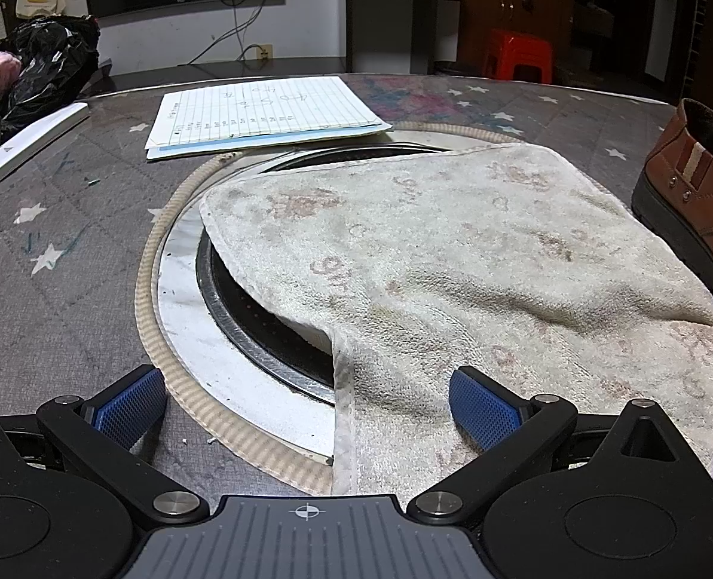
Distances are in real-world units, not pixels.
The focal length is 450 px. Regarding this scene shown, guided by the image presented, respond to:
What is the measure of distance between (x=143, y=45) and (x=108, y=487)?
8.062ft

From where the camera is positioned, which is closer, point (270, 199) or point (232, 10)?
point (270, 199)

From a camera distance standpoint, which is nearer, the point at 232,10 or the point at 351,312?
the point at 351,312

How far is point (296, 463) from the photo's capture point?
12.8cm

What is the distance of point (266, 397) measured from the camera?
151mm

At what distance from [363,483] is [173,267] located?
138 mm

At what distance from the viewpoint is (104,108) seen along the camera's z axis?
0.390 m

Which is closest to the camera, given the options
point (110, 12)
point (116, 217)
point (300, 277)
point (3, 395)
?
point (3, 395)

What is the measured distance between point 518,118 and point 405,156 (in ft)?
0.556

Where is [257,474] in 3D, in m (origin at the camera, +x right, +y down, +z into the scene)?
(-0.029, 0.057, 0.125)

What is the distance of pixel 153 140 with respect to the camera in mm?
308

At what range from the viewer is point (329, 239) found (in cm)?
22.3

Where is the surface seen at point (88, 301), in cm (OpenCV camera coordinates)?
(-12.1, 0.7, 17.6)

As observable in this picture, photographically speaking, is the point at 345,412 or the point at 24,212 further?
the point at 24,212

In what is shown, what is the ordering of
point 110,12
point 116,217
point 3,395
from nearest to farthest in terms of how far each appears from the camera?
1. point 3,395
2. point 116,217
3. point 110,12

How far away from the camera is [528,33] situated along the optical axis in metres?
1.981

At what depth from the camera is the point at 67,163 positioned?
287 millimetres

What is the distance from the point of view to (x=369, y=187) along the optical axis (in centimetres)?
26.6

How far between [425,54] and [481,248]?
6.686 ft

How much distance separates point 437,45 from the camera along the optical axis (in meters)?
1.988

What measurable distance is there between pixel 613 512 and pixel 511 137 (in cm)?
34.8

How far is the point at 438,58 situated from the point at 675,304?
221.5 centimetres

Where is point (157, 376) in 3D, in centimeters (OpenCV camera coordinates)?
(-6.2, 2.8, 12.8)
